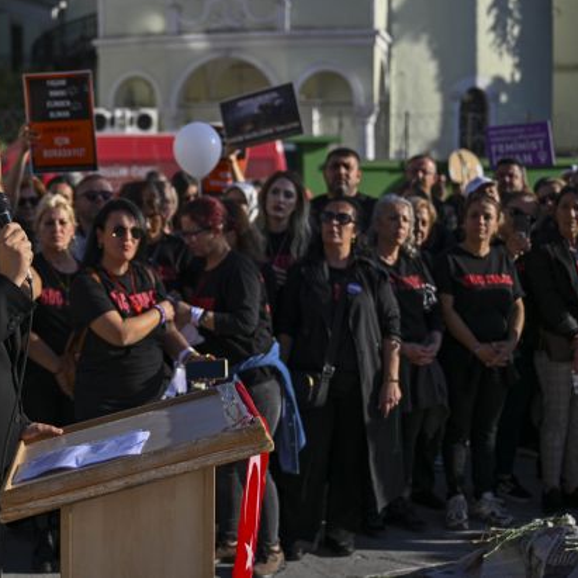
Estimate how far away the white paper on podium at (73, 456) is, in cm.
319.3
